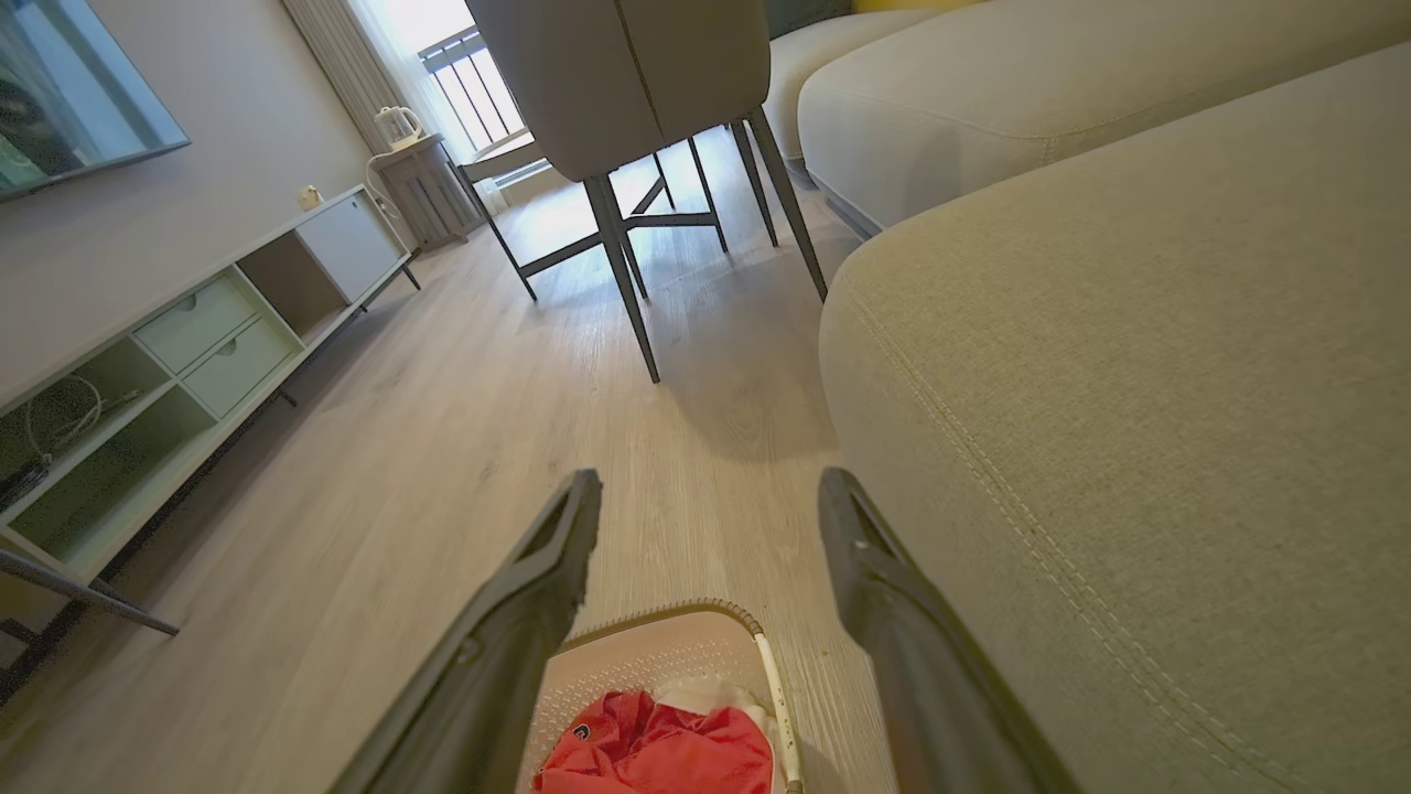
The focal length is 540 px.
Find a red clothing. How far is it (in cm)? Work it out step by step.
Position in the image: (639, 748)
Edges: (558, 743), (767, 743)
Size in pixels = 767 − 558 = 209 px
True size ≈ 19.2 cm
Depth = focal length × true size ÷ size in pixels = 540 × 19.2 ÷ 209 = 49.6 cm
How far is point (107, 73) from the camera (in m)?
1.765
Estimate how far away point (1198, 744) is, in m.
0.180
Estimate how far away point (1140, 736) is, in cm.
19.6
